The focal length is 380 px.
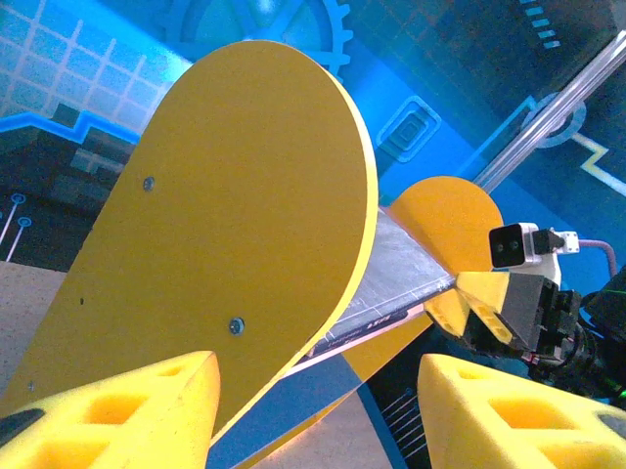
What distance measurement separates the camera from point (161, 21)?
0.48m

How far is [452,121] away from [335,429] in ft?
2.21

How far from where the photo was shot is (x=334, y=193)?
18.8 centimetres

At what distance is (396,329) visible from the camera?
0.68 meters

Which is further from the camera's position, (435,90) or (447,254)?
(435,90)

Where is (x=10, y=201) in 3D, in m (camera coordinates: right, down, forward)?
(-0.443, -0.047, 0.551)

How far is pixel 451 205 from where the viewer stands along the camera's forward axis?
0.64 metres

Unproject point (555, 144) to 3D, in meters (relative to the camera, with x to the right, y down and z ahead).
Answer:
(0.523, -0.194, 0.814)

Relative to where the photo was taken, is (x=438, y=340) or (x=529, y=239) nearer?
(x=529, y=239)

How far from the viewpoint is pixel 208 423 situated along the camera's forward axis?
0.09 m

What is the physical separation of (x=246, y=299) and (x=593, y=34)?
2.970 feet

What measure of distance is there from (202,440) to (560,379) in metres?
0.37

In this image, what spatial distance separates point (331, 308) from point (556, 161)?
82.2cm

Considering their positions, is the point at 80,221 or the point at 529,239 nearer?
the point at 529,239

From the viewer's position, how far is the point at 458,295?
0.34 m

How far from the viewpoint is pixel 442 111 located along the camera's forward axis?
29.07 inches

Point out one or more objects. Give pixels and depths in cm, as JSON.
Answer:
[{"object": "shelf", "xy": [225, 225], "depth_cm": 22.8}]

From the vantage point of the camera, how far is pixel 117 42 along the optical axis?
47.6 centimetres
